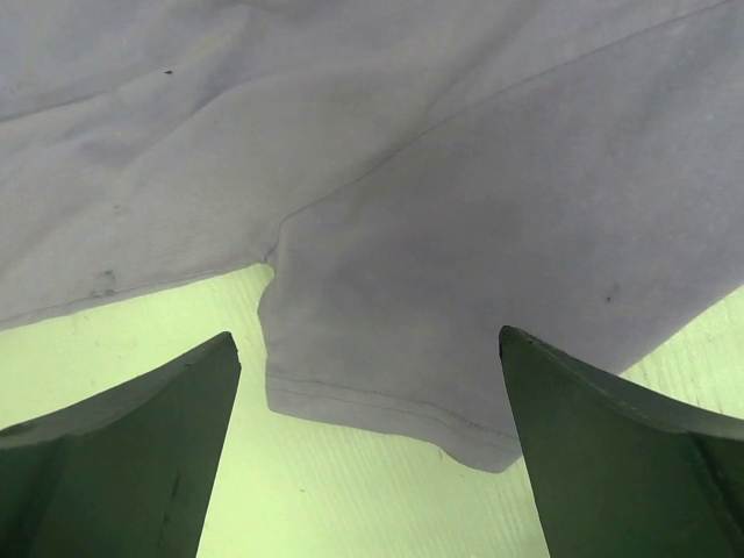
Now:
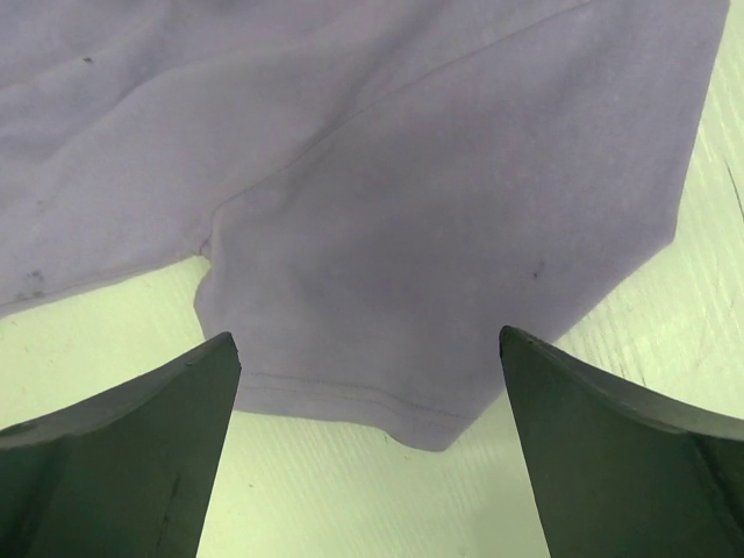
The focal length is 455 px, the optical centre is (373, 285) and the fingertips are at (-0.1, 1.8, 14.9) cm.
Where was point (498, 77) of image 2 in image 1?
[578, 93]
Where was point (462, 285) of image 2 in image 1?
[529, 305]
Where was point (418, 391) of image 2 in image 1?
[477, 410]
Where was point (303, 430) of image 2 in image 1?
[358, 440]
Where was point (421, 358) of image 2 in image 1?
[482, 377]
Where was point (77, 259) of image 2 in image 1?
[147, 261]
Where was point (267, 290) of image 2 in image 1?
[329, 300]
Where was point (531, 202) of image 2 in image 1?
[607, 223]
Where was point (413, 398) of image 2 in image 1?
[471, 416]
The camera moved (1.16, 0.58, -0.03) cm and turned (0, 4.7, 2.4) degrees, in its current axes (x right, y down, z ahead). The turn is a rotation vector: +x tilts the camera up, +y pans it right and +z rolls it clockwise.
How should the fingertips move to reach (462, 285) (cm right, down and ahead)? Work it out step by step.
Match in image 1: (529, 305)
Lens distortion: small
Corrected for the turn = (529, 305) rotated by (0, -4.7, -2.4) degrees = (489, 299)
Parallax in x = 489 − 462 = 27 px
Pixels from centre = 489 − 373 = 116 px
Depth = (focal length × move right − pixels from centre × move ahead) / parallax = (455 × 1.16 − 116 × (-0.03)) / 27 = (527.8 − (-3.48)) / 27 = 531.28 / 27 = 19.7 cm
Right of the camera = (x − centre x) × depth / focal length = (462 − 373) × 19.7 / 455 = 3.9 cm
Down from the camera = (y − centre y) × depth / focal length = (285 − 285) × 19.7 / 455 = 0.0 cm
From the fingertips = (right, down, depth) − fingertips = (3.9, 0.0, 19.7) − (-0.1, 1.8, 14.9) = (4.0, -1.8, 4.8) cm
Between the fingers? no
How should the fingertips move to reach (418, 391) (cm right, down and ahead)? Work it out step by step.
Match in image 1: (477, 410)
Lens distortion: small, but the shift is too small to rely on once the turn is undone
Depth by eye ≈ 20.3 cm
Right of the camera = (x − centre x) × depth / focal length = (418 − 373) × 20.3 / 455 = 2.0 cm
Down from the camera = (y − centre y) × depth / focal length = (391 − 285) × 20.3 / 455 = 4.7 cm
From the fingertips = (right, down, depth) − fingertips = (2.0, 4.7, 20.3) − (-0.1, 1.8, 14.9) = (2.1, 2.9, 5.4) cm
Between the fingers? no
